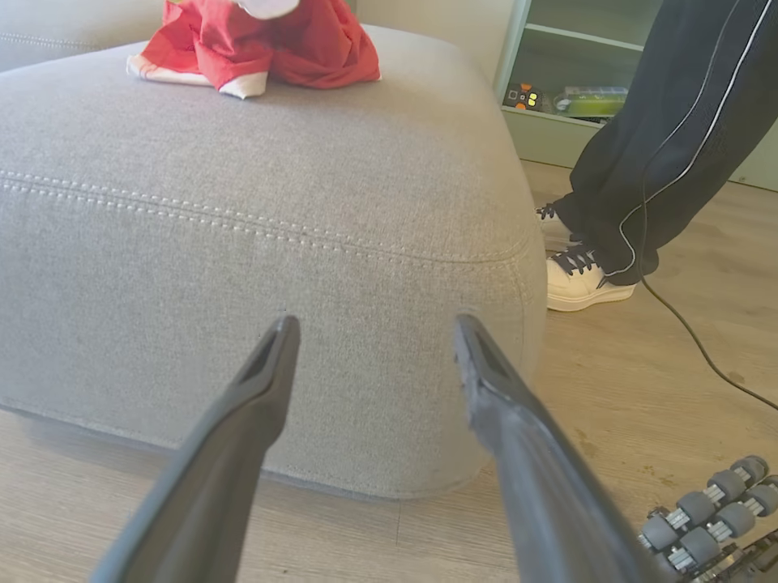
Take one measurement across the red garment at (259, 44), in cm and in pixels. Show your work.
True size: about 19.2 cm
Edge pixels: (148, 44), (372, 44)
Size in pixels = 372 - 148 = 224 px
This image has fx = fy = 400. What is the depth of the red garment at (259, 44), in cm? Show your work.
Depth = focal length * true size / size in pixels = 400 * 19.2 / 224 = 34.3 cm
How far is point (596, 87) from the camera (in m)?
1.416
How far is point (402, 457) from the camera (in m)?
0.295
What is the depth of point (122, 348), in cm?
27.3
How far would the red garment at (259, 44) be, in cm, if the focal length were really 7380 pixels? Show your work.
Depth = focal length * true size / size in pixels = 7380 * 19.2 / 224 = 632.6 cm
